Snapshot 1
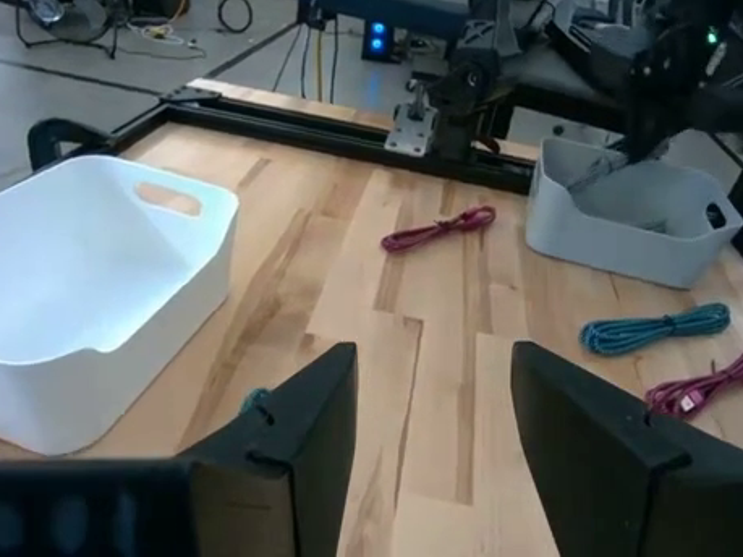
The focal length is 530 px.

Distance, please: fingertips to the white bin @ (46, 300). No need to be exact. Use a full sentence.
Measured from the fingertips, the white bin @ (46, 300) is 0.37m away.
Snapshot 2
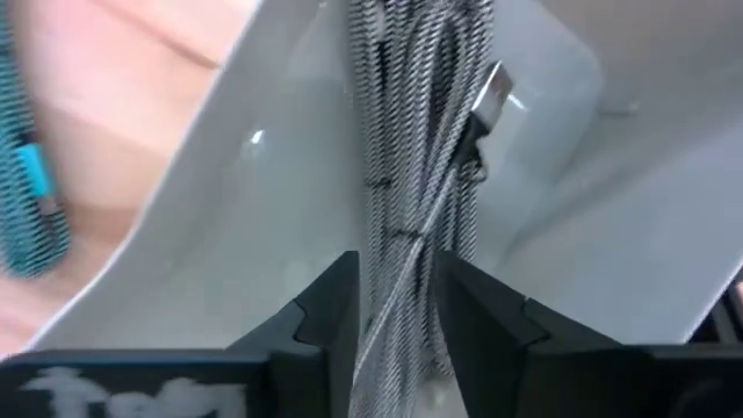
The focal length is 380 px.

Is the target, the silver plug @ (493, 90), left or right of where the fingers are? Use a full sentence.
To bring the tool in line with the silver plug @ (493, 90), nudge it right.
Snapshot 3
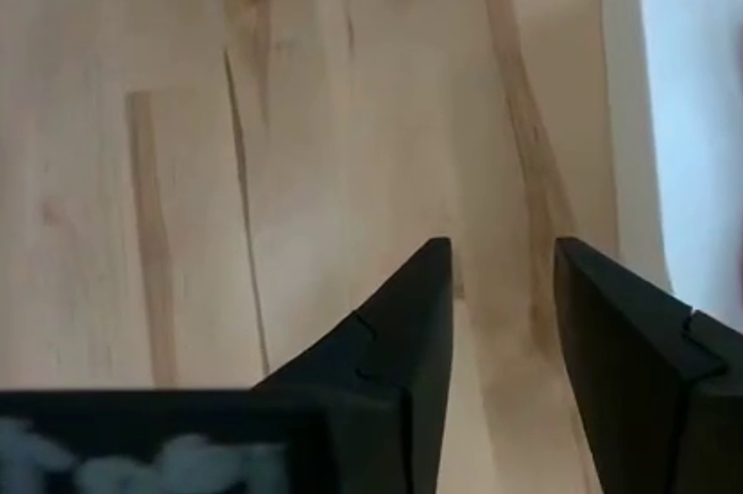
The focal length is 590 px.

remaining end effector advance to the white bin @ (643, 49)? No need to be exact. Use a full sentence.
The remaining forward travel before the fingers are even with the white bin @ (643, 49) is 0.12m.
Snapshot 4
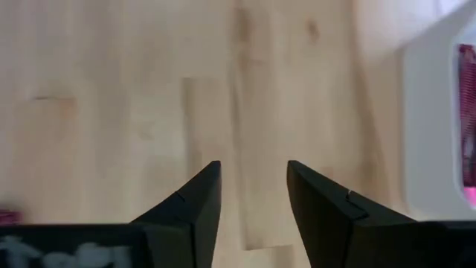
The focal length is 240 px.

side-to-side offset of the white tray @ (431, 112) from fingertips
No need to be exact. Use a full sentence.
Seen from the wrist camera, the white tray @ (431, 112) is offset from the fingertips by 0.15m to the right.
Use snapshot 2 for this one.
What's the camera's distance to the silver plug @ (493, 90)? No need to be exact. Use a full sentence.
Looking through the camera, the silver plug @ (493, 90) is about 0.14m away.
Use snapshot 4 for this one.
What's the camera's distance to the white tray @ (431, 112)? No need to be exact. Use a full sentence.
Relative to the camera, the white tray @ (431, 112) sits at a depth of 0.20m.
